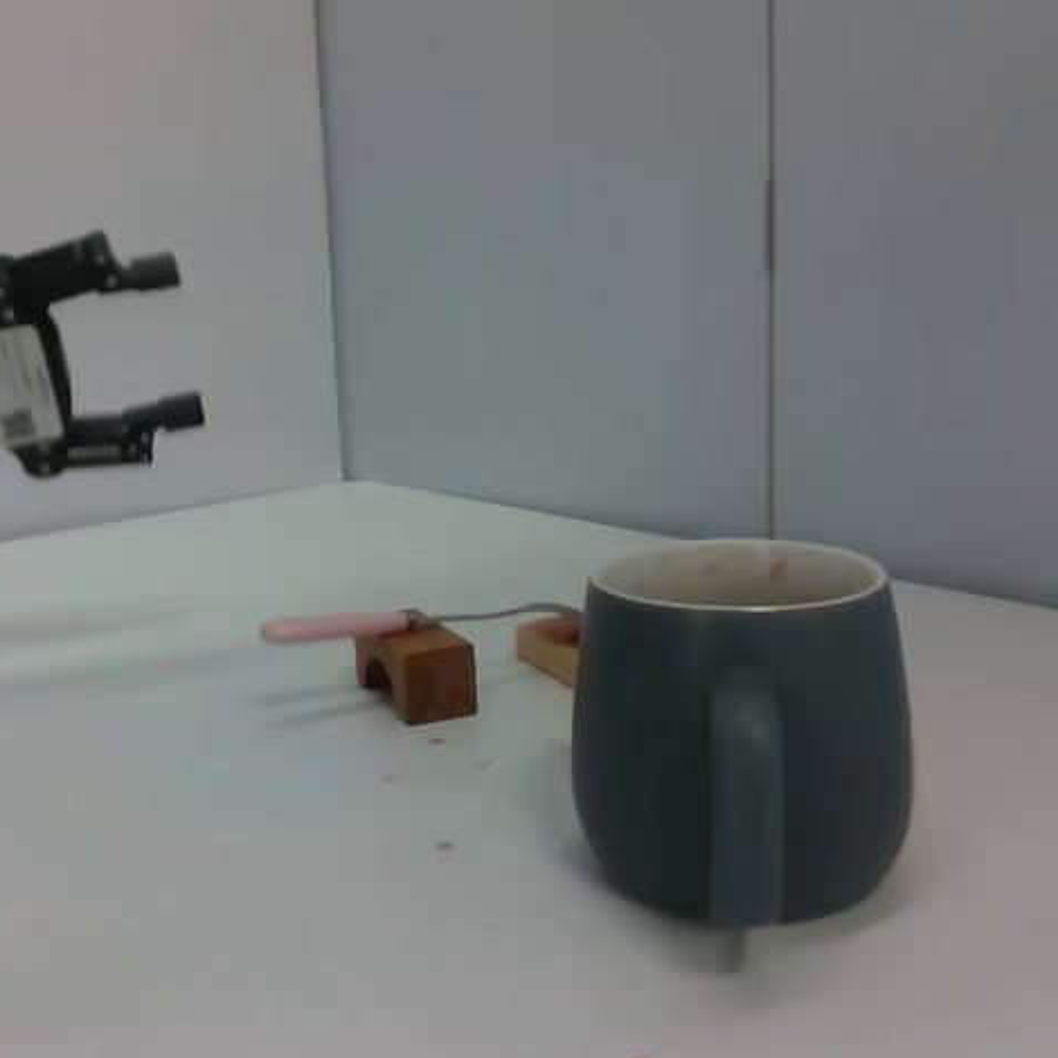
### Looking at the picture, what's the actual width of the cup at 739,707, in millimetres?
86 millimetres.

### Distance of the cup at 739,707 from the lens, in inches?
12.9 inches.

